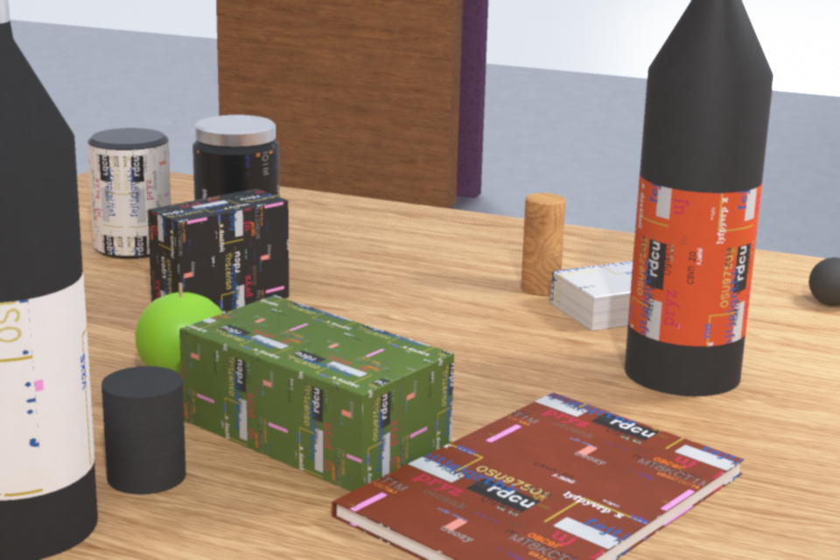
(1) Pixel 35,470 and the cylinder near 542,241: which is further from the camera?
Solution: cylinder near 542,241
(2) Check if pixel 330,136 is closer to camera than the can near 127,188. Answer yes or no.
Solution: no
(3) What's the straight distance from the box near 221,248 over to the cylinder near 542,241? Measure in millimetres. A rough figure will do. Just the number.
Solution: 277
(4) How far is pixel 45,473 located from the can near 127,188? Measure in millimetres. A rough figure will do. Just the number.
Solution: 532
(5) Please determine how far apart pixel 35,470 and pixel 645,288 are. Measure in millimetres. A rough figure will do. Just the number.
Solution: 461
